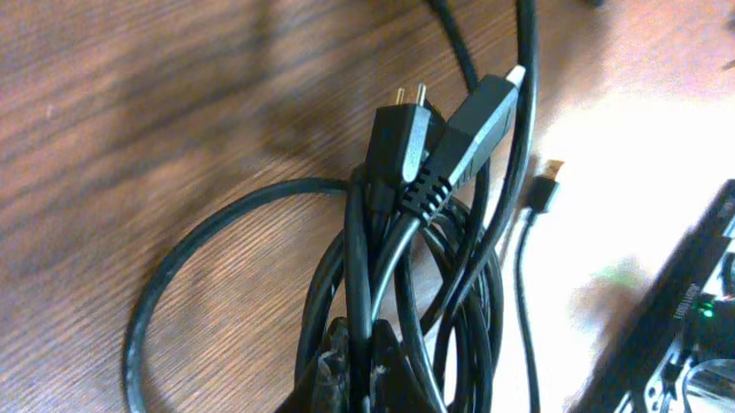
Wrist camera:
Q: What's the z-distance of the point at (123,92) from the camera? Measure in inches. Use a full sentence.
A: The distance from the camera to the point at (123,92) is 4.3 inches.
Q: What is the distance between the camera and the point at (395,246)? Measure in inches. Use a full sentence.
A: The estimated depth of the point at (395,246) from the camera is 3.8 inches.
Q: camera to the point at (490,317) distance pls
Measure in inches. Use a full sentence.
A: In this image, the depth of the point at (490,317) is roughly 6.0 inches.
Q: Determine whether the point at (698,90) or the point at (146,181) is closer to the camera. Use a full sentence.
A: Of the point at (698,90) and the point at (146,181), the lower depth value goes to the point at (146,181).
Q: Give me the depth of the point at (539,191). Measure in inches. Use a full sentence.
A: The distance from the camera to the point at (539,191) is 8.8 inches.
